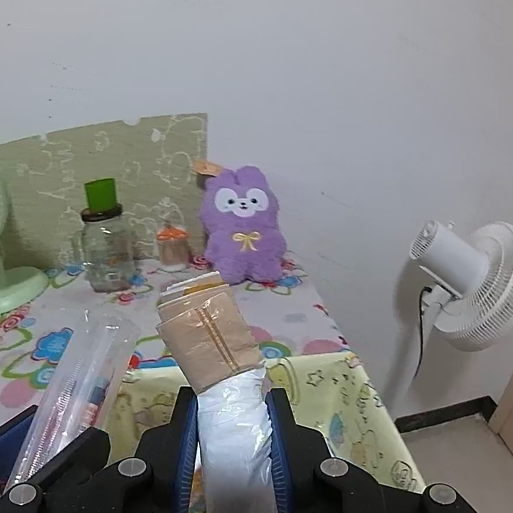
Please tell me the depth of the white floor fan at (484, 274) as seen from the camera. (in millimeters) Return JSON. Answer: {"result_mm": 575}
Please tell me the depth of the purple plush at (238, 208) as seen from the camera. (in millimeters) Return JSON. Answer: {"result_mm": 584}
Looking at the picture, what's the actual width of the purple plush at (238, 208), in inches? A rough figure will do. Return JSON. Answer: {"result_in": 5}
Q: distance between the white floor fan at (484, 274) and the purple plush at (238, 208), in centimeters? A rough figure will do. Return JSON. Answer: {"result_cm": 49}
